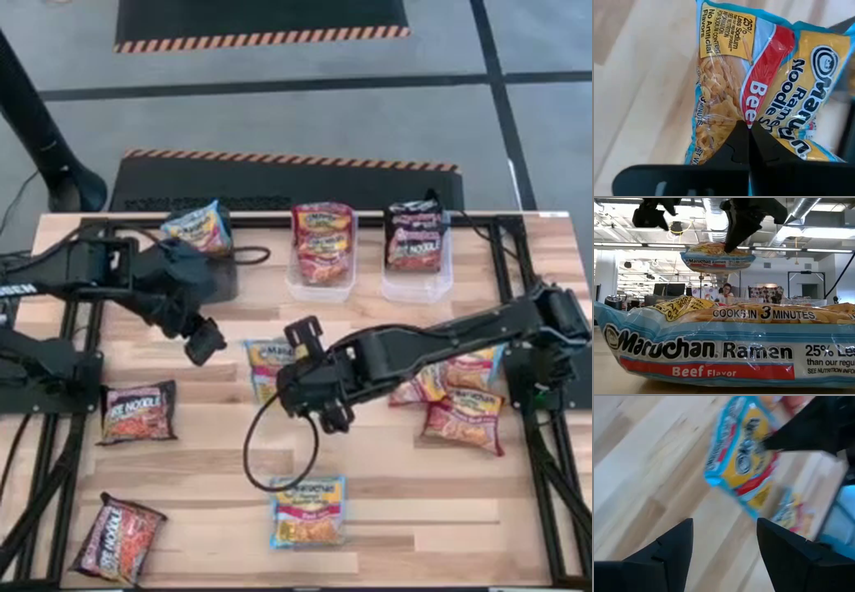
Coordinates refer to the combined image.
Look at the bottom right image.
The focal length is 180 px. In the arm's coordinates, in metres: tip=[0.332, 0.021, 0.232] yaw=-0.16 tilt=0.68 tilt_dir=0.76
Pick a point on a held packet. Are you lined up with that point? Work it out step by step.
Held packet: at (742, 456)
Spot straight below the gripper: (657, 527)
Error right in the image ≈ 0.063 m
Error up in the image ≈ 0.081 m
Image right, in the arm's axes = (cos(yaw), sin(yaw)) = (cos(-0.16), sin(-0.16)) = (0.987, -0.159)
Image up, in the arm's axes = (-sin(yaw), cos(yaw)) = (0.159, 0.987)
Move = error right · image right + error up · image up = 0.063 · (0.987, -0.159) + 0.081 · (0.159, 0.987) = (0.075, 0.070) m
New position = tip + move = (0.332, 0.021) + (0.075, 0.070) = (0.407, 0.091) m
Length of the move = √(0.075² + 0.070²) = 0.103 m
Lined up (within 0.02 m)? 0.103 ≥ 0.02, so no
